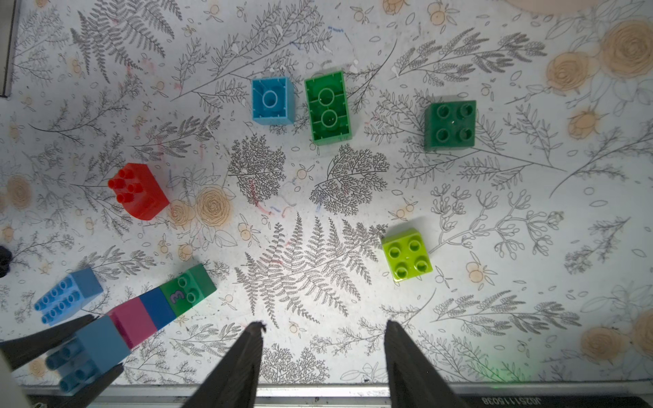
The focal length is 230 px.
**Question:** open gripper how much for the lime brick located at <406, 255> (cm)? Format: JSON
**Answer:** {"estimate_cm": 3.1}

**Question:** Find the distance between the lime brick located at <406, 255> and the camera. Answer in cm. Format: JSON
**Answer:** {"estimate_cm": 18.6}

